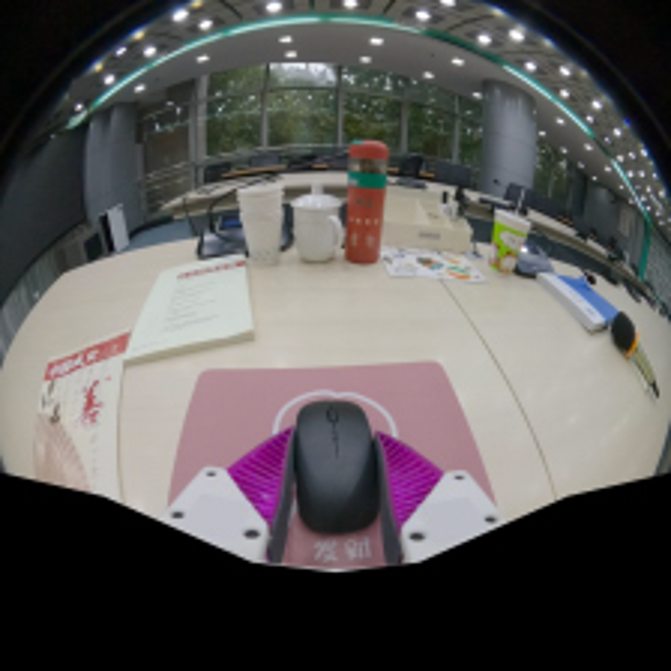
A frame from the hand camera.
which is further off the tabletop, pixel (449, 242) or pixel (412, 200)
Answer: pixel (412, 200)
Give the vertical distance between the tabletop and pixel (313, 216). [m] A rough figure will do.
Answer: 0.09
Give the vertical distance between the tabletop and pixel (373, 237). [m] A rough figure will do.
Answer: 0.05
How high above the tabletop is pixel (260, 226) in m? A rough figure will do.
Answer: 0.08
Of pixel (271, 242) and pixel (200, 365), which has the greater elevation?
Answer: pixel (271, 242)
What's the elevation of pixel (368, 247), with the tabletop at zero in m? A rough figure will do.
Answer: 0.03
